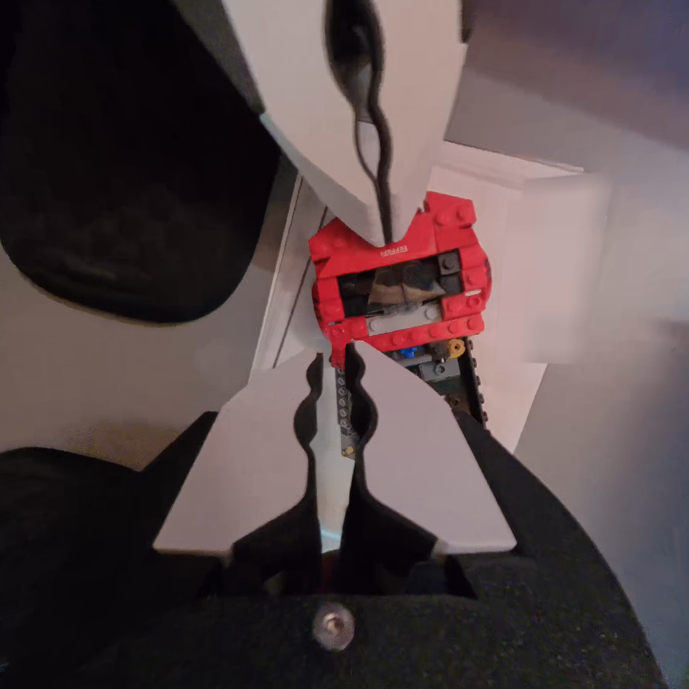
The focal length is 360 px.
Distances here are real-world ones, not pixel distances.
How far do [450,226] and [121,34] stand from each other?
6.52 inches

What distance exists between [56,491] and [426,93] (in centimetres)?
22.1

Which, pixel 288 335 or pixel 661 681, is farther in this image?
pixel 288 335

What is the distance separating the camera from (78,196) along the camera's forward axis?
0.546 ft

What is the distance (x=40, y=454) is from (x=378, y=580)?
0.588ft

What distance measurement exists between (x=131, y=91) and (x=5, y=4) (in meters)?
0.082

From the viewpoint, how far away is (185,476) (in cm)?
7.3

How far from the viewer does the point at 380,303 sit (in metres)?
0.145

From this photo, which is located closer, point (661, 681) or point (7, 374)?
point (661, 681)

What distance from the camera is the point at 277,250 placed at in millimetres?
178

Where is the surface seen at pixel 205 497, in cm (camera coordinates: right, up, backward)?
(-2.8, -3.1, -6.9)

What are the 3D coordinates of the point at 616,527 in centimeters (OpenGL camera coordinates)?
(12.6, -8.6, -16.2)

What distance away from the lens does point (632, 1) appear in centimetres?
17.0

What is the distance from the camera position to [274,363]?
175 millimetres

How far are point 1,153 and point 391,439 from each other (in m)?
0.217

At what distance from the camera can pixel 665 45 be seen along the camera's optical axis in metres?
0.168

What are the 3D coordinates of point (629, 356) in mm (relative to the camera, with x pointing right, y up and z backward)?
(128, -7, -164)

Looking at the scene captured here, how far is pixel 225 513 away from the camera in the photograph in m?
0.066

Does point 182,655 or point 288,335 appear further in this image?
point 288,335

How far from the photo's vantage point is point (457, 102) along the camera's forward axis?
174mm

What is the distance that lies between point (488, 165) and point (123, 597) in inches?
7.70
